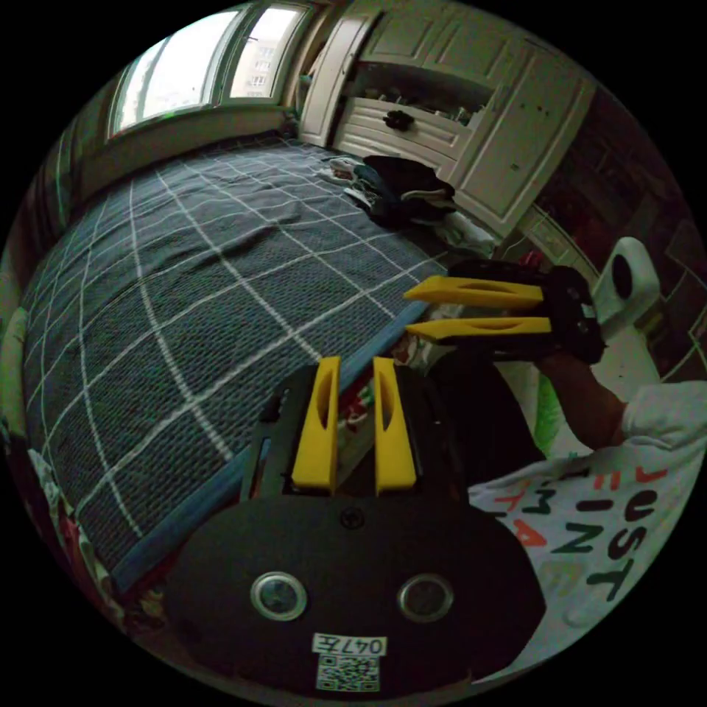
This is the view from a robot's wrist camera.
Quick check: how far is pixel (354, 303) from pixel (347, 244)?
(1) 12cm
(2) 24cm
2

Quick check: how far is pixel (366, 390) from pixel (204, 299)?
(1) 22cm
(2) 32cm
2

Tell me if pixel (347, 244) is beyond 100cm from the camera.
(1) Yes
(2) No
2

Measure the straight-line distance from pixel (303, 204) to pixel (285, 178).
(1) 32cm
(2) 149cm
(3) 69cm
1

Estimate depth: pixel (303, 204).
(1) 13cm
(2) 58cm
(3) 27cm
2

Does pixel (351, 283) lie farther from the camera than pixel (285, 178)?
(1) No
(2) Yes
1

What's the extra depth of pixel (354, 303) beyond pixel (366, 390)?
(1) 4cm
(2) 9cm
2

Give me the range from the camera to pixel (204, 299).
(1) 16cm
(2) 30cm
2

